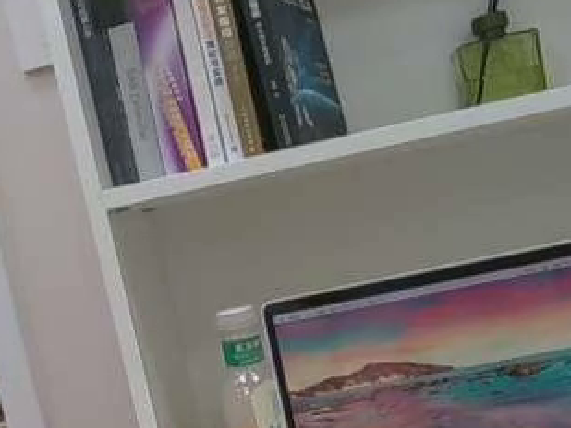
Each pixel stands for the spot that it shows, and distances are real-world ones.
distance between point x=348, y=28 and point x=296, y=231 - 24.9 centimetres
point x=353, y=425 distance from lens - 60.3 centimetres
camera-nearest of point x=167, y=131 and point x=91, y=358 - Point x=167, y=131
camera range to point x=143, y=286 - 75.8 centimetres
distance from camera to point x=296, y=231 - 91.2 centimetres
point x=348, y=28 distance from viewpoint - 90.8 centimetres
